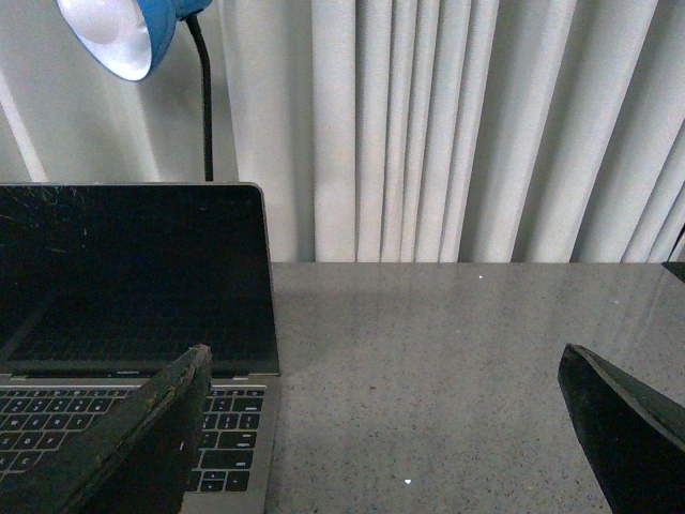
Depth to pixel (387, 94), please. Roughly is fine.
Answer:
It's 50 centimetres away.
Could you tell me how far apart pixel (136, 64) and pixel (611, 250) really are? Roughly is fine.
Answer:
It comes to 67 centimetres.
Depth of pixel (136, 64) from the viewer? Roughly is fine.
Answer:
Somewhere near 38 centimetres.
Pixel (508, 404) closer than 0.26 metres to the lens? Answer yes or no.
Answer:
no
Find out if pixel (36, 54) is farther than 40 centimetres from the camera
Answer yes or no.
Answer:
yes
